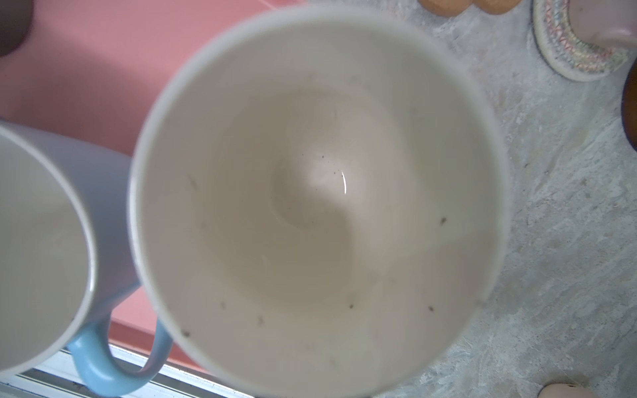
Along the viewing direction, how far away is point [290, 335]? (Unit: centimetres) Reply in plain English.
Point [290, 335] sits about 6.7 cm away.

How far off is point [434, 373] from whoever took this picture? (Unit: centimetres) Reply in plain English.
I'd estimate 22.0 cm.

Check if point [110, 234] is closer to camera than point [544, 332]. Reply YES or NO.
YES.

please estimate depth for point [533, 217]
(Unit: centimetres) Reply in plain English.
It's 21.2 cm away.

From this vantage point, how far off is point [536, 192]? (Unit: centimetres) Reply in plain English.
Depth: 21.0 cm.

What distance separates point [43, 111] from point [533, 217]? (Unit: centimetres) Reply in plain English.
~41.4 cm

